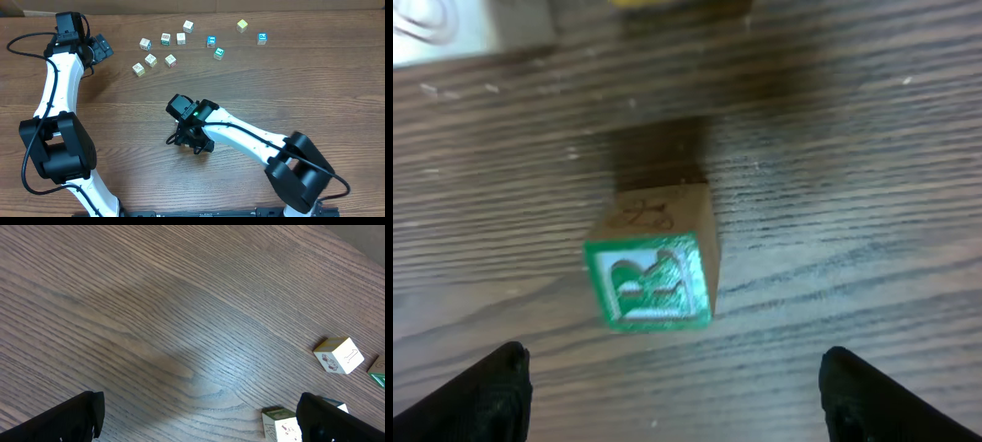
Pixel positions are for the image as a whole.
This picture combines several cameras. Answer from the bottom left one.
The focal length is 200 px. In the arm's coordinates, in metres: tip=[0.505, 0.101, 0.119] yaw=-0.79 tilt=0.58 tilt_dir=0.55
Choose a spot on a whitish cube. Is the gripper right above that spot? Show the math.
Whitish cube: at (339, 355)
Where the gripper would land: (175, 376)
Offset right in the picture ≈ 0.175 m
Offset up in the picture ≈ 0.025 m
Picture right, in the arm's axes = (cos(yaw), sin(yaw)) = (cos(-0.79), sin(-0.79)) = (0.704, -0.710)
Picture up, in the arm's axes = (-sin(yaw), cos(yaw)) = (0.710, 0.704)
Move = offset right × picture right + offset up × picture up = 0.175 × (0.704, -0.710) + 0.025 × (0.710, 0.704) = (0.141, -0.107) m
Goal = tip + move = (0.505, 0.101) + (0.141, -0.107) = (0.646, -0.006) m
Distance to move = √(0.141² + (-0.107)²) = 0.177 m
Lined up (within 0.02 m)? 0.177 ≥ 0.02, so no
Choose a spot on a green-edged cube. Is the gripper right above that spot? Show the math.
Green-edged cube: at (281, 424)
Where the gripper would land: (175, 376)
Offset right in the picture ≈ 0.106 m
Offset up in the picture ≈ -0.045 m
Picture right, in the arm's axes = (cos(yaw), sin(yaw)) = (cos(-0.79), sin(-0.79)) = (0.704, -0.710)
Picture up, in the arm's axes = (-sin(yaw), cos(yaw)) = (0.710, 0.704)
Move = offset right × picture right + offset up × picture up = 0.106 × (0.704, -0.710) + (-0.045) × (0.710, 0.704) = (0.043, -0.107) m
Goal = tip + move = (0.505, 0.101) + (0.043, -0.107) = (0.548, -0.006) m
Distance to move = √(0.043² + (-0.107)²) = 0.115 m
Lined up (within 0.02 m)? 0.115 ≥ 0.02, so no
